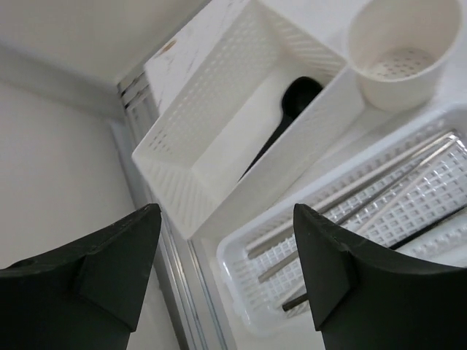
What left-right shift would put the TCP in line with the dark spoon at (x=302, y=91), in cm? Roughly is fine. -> right by 8
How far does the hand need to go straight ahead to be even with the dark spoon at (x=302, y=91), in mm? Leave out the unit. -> 177
